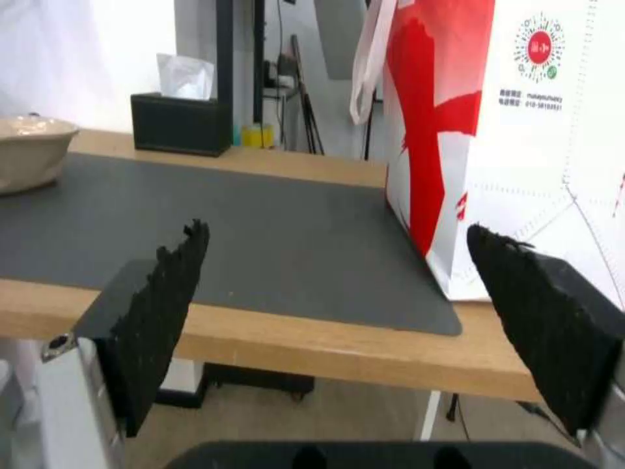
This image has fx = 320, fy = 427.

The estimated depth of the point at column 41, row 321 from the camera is 28.0cm.
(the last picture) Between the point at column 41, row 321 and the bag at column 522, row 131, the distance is 45.8cm.
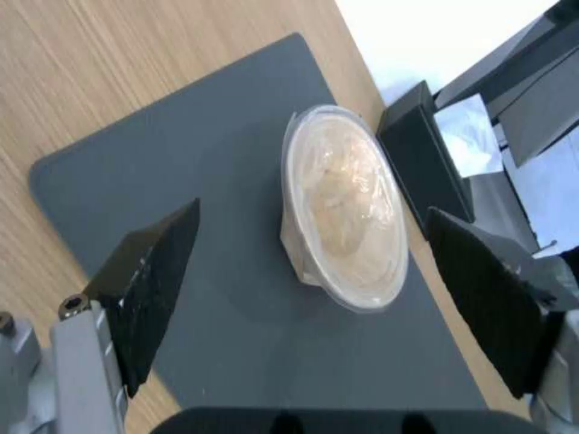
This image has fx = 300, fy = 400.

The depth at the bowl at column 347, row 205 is 34.4cm.
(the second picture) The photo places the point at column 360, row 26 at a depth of 62.9cm.
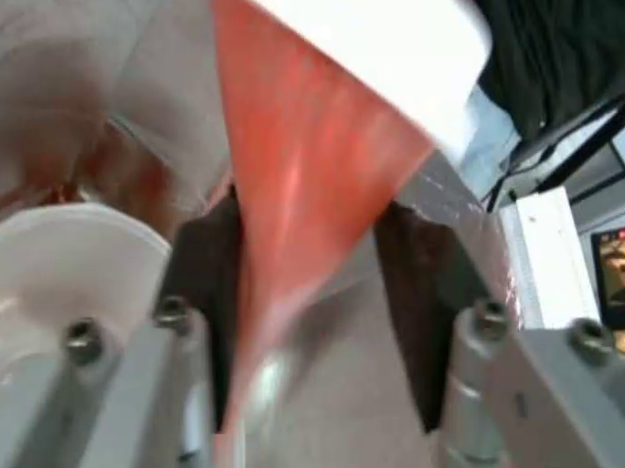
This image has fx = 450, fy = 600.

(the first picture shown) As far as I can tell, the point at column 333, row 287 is 34.8cm from the camera.
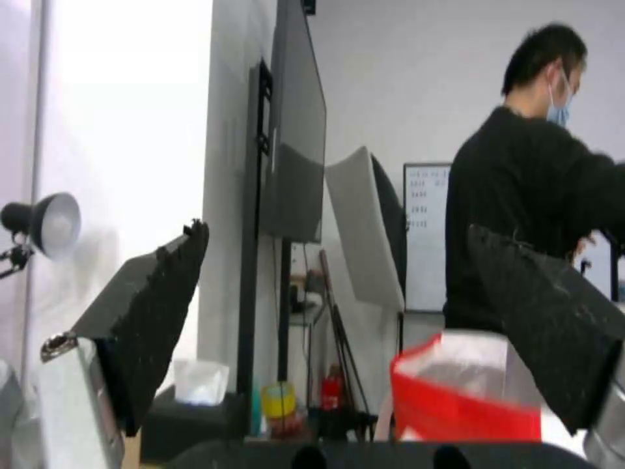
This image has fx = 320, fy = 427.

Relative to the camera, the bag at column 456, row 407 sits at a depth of 23.9cm.
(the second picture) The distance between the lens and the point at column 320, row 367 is 28.0cm.
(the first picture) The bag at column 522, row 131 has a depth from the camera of 29.3cm.
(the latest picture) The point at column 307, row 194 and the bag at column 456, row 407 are 97.3cm apart.
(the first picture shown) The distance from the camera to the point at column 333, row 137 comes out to 315.4cm.
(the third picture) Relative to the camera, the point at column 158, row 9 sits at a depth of 24.9cm.
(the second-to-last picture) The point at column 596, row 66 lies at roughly 73.8cm from the camera.
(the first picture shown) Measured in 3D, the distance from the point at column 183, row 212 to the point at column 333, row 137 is 279.6cm.
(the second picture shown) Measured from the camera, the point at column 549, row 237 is 242.5cm away.
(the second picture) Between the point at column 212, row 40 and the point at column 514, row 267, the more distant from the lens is the point at column 212, row 40.
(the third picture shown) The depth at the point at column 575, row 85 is 75.5cm.
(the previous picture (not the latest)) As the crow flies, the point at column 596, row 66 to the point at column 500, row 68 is 14.4cm.
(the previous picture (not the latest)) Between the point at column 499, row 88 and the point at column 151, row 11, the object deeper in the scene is the point at column 499, row 88.
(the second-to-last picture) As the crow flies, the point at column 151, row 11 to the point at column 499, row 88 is 67.1cm.
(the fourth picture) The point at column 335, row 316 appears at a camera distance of 276.7cm.
